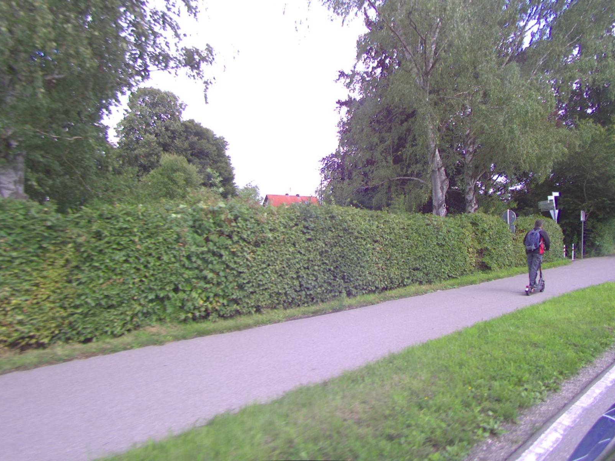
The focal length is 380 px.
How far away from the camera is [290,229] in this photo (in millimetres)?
8656

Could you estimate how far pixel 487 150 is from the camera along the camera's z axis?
17.6 m

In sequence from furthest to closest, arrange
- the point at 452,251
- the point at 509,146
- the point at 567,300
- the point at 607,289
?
the point at 509,146 → the point at 452,251 → the point at 607,289 → the point at 567,300

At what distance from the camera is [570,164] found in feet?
88.5

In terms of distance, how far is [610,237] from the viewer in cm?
2467

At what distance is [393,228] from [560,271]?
915 centimetres

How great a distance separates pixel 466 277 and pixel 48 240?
12.3m

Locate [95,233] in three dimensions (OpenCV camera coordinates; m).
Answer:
(-3.54, 0.05, 6.39)

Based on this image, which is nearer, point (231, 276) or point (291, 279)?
point (231, 276)

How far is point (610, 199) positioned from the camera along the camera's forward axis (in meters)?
23.3

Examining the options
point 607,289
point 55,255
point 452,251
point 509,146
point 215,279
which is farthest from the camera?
point 509,146

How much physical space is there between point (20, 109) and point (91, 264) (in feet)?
8.78

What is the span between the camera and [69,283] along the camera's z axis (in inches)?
230

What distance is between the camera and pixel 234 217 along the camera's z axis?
26.0ft

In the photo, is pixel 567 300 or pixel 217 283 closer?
pixel 217 283

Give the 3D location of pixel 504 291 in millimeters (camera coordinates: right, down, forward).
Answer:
(5650, 1673, 10938)

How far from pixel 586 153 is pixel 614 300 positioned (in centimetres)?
1947

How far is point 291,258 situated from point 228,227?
1.62m

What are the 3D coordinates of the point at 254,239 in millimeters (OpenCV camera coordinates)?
(-1095, 176, 7928)

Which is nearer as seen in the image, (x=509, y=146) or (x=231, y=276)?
(x=231, y=276)

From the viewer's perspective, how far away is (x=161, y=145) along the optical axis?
49824 mm

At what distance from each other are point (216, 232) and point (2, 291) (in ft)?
12.7

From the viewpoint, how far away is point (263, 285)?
7958 millimetres
